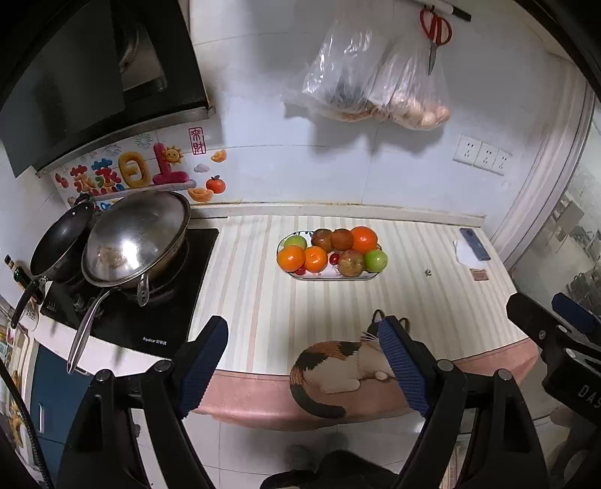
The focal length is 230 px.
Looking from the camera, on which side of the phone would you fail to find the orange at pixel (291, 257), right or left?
right

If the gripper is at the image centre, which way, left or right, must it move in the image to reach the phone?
right

